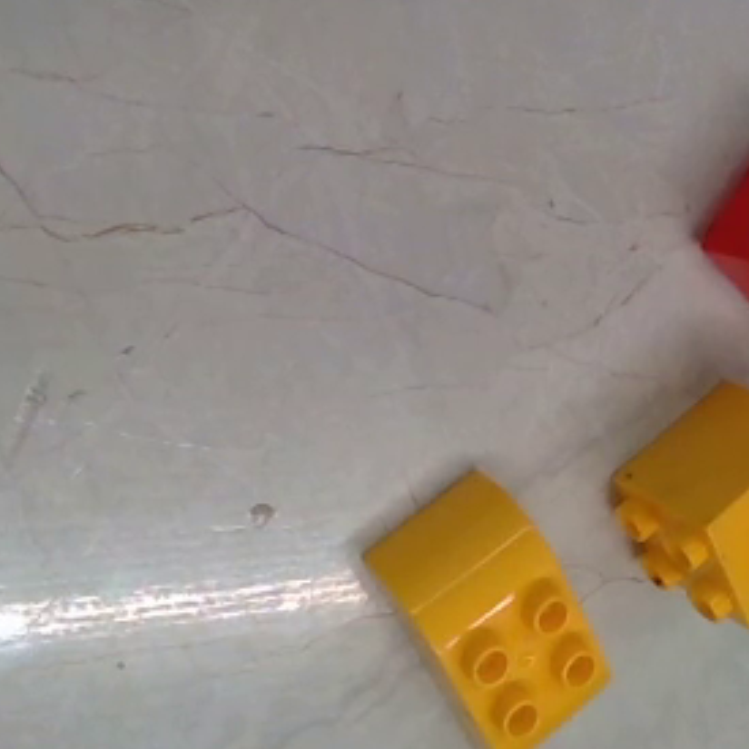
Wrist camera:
### Is the breadth of the sloped yellow brick at (491, 611) smaller than 10 mm? Answer in JSON.
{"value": false}

### distance the sloped yellow brick at (491, 611) and the yellow cube at (739, 499)
Answer in millimetres. A rough figure will do. Answer in JSON.
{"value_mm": 57}

### how big is the sloped yellow brick at (491, 611) lengthwise
Answer in millimetres. A rough figure will do. Answer in JSON.
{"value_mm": 55}

